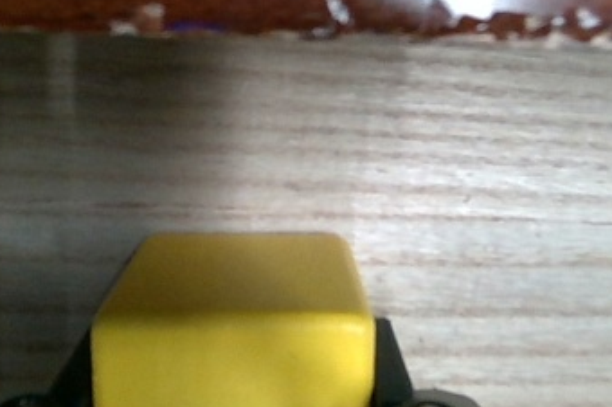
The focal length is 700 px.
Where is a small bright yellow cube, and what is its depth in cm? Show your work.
Location: (231, 341)
Opposite edges: (94, 382), (371, 382)
Size in the image = 371 - 94 = 277 px
Actual size ≈ 4.8 cm
Depth = focal length * actual size / size in the image = 700 * 4.8 / 277 = 12.1 cm
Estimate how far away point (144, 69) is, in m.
0.161
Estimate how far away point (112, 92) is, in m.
0.161
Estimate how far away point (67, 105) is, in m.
0.161
